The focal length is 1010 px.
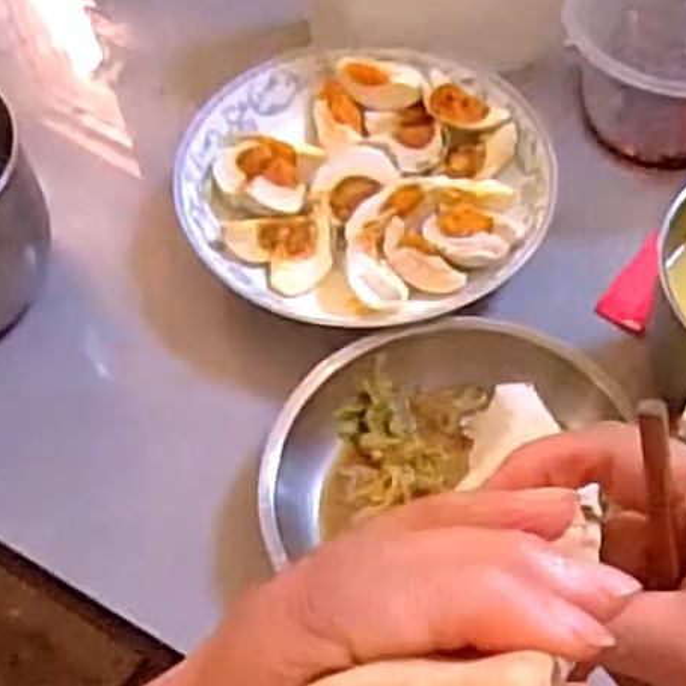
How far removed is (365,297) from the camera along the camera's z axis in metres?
0.569

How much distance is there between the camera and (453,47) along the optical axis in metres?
0.653

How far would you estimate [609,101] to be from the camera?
2.093 feet

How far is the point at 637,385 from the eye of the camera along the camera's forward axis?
53.5 cm

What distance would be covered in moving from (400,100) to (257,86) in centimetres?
8.9

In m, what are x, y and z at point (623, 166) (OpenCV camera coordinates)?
(0.181, -0.113, 0.645)

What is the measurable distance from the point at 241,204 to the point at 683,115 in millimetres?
273

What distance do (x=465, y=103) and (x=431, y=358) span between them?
17.4 cm

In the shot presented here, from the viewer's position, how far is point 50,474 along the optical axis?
55.6 centimetres

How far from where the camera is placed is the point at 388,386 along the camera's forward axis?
0.539m

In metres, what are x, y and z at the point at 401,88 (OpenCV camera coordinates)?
(0.038, -0.155, 0.638)

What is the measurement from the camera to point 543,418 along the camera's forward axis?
35.1 cm

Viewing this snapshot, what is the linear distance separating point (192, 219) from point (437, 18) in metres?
0.202

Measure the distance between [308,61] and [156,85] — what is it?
22.8cm

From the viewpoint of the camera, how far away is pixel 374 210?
0.597 metres

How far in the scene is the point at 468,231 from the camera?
0.571 metres

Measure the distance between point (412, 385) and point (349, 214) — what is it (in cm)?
11.8

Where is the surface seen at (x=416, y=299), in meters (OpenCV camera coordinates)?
(0.043, -0.024, 0.568)
